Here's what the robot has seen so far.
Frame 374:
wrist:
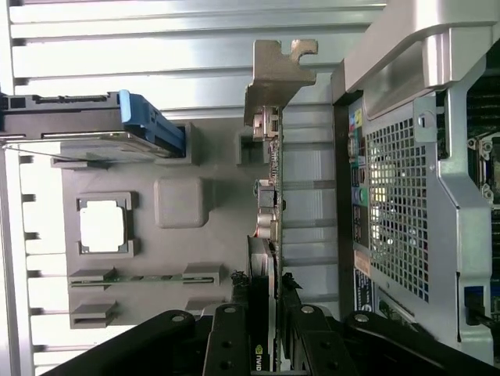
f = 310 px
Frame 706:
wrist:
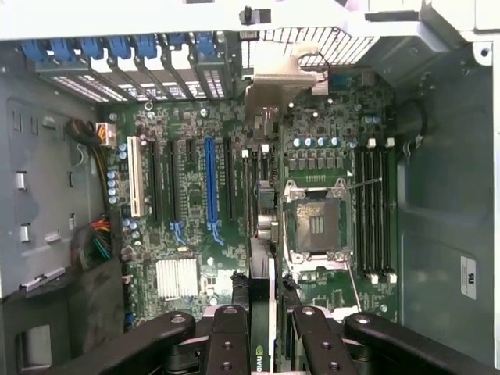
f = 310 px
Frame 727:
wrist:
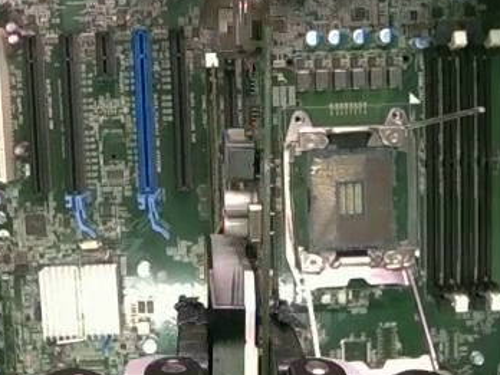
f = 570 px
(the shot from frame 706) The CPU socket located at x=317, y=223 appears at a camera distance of 34 centimeters.
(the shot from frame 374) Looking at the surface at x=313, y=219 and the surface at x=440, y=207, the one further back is the surface at x=313, y=219.
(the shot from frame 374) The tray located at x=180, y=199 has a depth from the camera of 17 centimeters.
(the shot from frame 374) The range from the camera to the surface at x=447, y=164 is 16 centimeters.
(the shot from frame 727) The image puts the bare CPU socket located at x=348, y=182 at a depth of 33 centimeters.
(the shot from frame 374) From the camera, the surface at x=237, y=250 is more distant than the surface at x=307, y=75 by 20 centimeters.
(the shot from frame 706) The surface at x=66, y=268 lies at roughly 27 centimeters from the camera.
